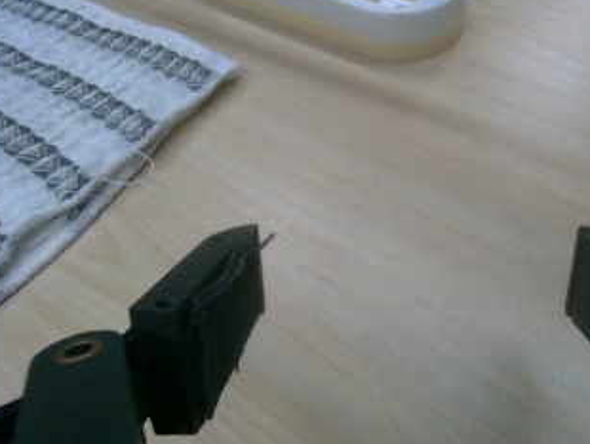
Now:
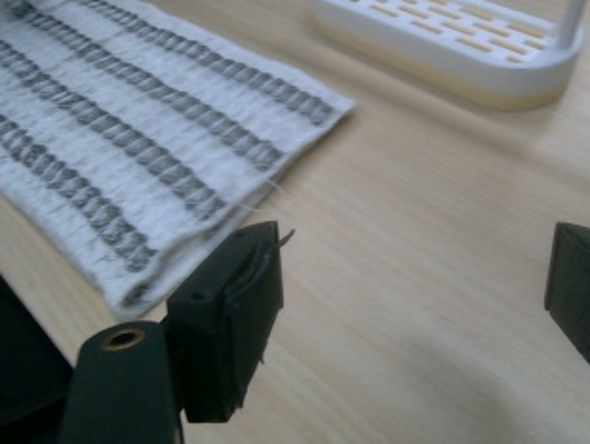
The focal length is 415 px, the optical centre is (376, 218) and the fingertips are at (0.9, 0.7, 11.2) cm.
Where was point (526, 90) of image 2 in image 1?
[416, 38]
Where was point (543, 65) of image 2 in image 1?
[429, 8]
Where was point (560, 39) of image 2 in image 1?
out of view
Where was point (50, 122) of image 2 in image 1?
out of view
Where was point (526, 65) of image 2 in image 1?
[413, 9]
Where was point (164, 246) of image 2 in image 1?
[16, 230]
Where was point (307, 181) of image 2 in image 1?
[186, 150]
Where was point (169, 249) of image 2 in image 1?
[22, 233]
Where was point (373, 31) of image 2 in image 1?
out of view
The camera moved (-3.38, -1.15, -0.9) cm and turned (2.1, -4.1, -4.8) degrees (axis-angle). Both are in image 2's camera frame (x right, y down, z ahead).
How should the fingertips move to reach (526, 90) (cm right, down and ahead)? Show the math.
Match in image 1: (416, 38)
Lens distortion: small
With the camera's turn undone = (416, 38) rotated by (-2.1, 4.1, 4.8) degrees = (460, 59)
Disparity in x = 460 − 526 = -66 px
Pixels from centre = 460 − 376 = 84 px
Depth = (focal length × move right − pixels from centre × move ahead) ÷ disparity = (415 × (-3.38) − 84 × (-0.9)) ÷ (-66) = (-1402.7 − (-75.6)) ÷ (-66) = -1327.1 ÷ (-66) = 20.1 cm
Right of the camera = (x − centre x) × depth ÷ focal length = (526 − 376) × 20.1 ÷ 415 = 7.3 cm
Down from the camera = (y − centre y) × depth ÷ focal length = (90 − 218) × 20.1 ÷ 415 = -6.2 cm
From the fingertips = (right, down, depth) − fingertips = (7.3, -6.2, 20.1) − (0.9, 0.7, 11.2) = (6.4, -6.9, 8.9) cm
Is that point where the fingertips would close? no
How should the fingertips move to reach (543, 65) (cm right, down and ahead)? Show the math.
Match in image 1: (429, 8)
Lens distortion: small
With the camera's turn undone = (429, 8) rotated by (-2.1, 4.1, 4.8) degrees = (475, 30)
Disparity in x = 475 − 543 = -68 px
Pixels from centre = 475 − 376 = 99 px
Depth = (focal length × move right − pixels from centre × move ahead) ÷ disparity = (415 × (-3.38) − 99 × (-0.9)) ÷ (-68) = (-1402.7 − (-89.1)) ÷ (-68) = -1313.6 ÷ (-68) = 19.3 cm
Right of the camera = (x − centre x) × depth ÷ focal length = (543 − 376) × 19.3 ÷ 415 = 7.8 cm
Down from the camera = (y − centre y) × depth ÷ focal length = (65 − 218) × 19.3 ÷ 415 = -7.1 cm
From the fingertips = (right, down, depth) − fingertips = (7.8, -7.1, 19.3) − (0.9, 0.7, 11.2) = (6.9, -7.8, 8.1) cm
Is that point where the fingertips would close? no
